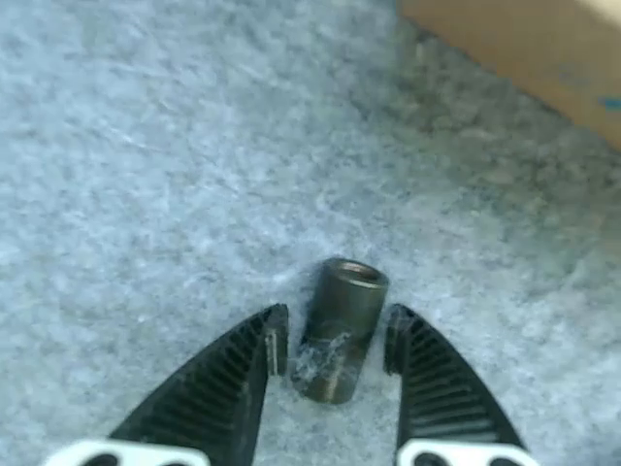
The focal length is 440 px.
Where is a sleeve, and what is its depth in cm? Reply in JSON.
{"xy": [342, 309], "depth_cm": 10.8}
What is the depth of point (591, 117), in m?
0.10
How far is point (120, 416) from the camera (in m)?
0.14
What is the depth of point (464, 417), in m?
0.08
